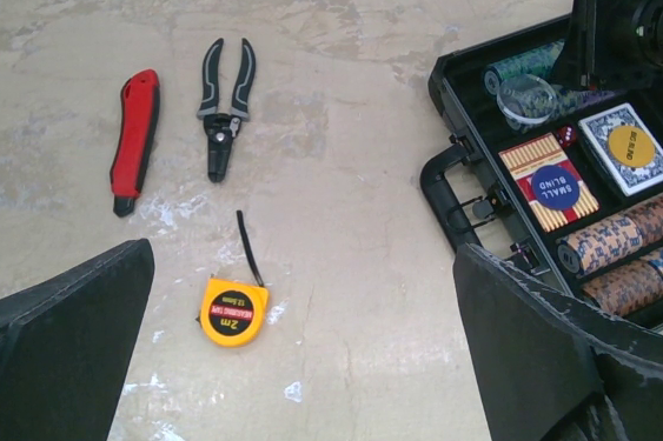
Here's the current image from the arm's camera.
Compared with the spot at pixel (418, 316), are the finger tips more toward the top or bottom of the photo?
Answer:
top
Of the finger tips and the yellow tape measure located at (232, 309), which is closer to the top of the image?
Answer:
the finger tips
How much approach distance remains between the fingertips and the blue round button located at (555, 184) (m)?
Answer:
0.24 m
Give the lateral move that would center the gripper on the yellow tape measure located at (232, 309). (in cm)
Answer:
left: 8 cm
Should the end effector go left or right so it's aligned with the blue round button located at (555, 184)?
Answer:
right
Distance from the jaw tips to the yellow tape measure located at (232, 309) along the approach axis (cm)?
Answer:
13 cm
